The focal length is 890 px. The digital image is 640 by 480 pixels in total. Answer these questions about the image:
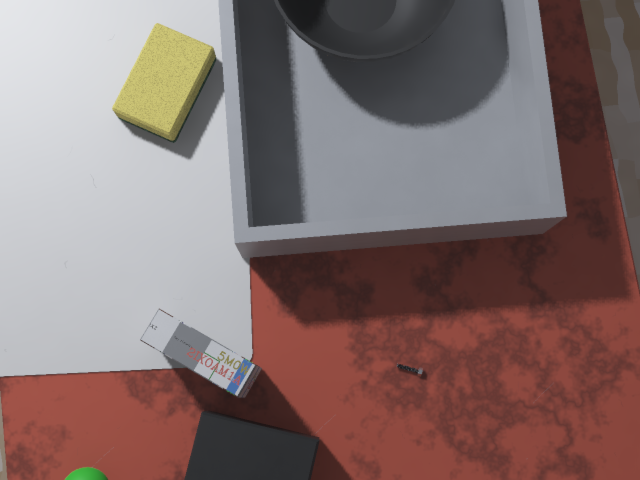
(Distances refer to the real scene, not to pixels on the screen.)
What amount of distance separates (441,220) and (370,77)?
0.552 feet

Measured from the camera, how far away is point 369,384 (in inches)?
29.50

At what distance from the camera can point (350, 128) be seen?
30.85 inches

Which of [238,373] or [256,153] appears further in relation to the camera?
[256,153]

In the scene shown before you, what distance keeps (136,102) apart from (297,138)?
0.464 feet

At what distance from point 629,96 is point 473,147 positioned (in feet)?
3.06

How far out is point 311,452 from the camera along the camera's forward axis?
68.5cm

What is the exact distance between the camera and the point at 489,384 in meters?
0.75

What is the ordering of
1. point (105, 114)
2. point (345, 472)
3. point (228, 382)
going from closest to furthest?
point (228, 382) < point (345, 472) < point (105, 114)

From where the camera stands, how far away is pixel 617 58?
1608 mm

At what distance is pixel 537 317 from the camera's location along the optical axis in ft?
2.49

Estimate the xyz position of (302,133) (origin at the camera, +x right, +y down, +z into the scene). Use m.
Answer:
(-0.015, -0.093, 0.783)

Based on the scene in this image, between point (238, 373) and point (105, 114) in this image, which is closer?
point (238, 373)

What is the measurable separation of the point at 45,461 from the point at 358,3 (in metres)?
0.48

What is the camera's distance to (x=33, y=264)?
76.4 centimetres

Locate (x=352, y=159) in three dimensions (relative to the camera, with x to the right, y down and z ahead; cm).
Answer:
(2.8, -7.0, 77.9)

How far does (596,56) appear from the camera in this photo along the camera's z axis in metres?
1.61
